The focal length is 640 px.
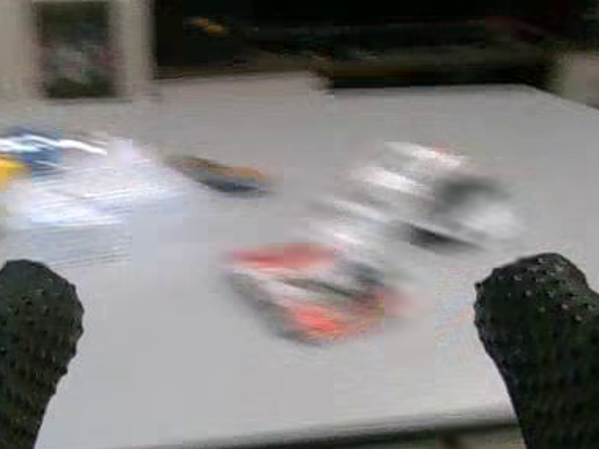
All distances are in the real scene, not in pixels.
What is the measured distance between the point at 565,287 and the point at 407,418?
223 mm

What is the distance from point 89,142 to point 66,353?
0.49 meters

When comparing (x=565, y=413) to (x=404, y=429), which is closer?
(x=565, y=413)

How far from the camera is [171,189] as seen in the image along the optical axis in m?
0.46

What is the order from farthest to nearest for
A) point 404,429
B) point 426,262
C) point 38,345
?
1. point 426,262
2. point 404,429
3. point 38,345

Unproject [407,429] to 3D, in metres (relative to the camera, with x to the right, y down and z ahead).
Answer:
(0.048, 0.093, 0.293)

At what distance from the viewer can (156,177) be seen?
0.49 m

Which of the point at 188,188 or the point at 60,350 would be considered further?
the point at 188,188

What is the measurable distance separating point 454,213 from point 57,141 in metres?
0.33

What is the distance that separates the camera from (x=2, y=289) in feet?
0.27

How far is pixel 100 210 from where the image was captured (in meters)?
0.43

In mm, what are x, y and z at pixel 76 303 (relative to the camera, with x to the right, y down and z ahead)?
(-37, 13, 101)

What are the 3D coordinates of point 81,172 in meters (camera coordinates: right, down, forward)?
(-0.173, -0.041, 0.487)

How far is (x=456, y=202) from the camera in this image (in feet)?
1.43

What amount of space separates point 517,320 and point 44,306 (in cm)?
6.9

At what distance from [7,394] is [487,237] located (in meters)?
0.38

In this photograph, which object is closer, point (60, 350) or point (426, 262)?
point (60, 350)

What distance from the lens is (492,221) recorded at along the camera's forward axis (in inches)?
16.65

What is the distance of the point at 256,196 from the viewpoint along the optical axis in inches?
20.21

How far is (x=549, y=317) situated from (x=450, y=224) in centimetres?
33.5

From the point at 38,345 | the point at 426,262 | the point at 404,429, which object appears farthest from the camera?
the point at 426,262

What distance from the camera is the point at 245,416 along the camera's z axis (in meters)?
0.29

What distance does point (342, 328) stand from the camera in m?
0.35
